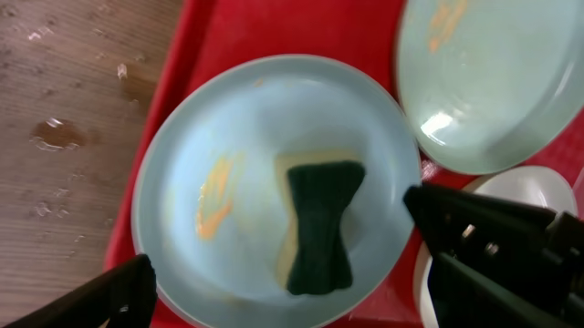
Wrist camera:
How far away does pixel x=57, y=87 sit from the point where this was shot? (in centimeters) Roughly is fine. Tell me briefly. About 15 cm.
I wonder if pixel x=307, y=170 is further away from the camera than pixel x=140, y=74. yes
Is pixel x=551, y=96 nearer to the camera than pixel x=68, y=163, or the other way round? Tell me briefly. Pixel x=68, y=163, it seems.
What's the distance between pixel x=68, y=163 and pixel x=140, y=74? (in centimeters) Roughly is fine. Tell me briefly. roughly 6 cm
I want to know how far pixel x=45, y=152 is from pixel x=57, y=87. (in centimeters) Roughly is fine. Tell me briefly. Somewhere around 4 cm.
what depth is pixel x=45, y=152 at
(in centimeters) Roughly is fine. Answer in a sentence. The camera is 16 cm from pixel x=45, y=152.
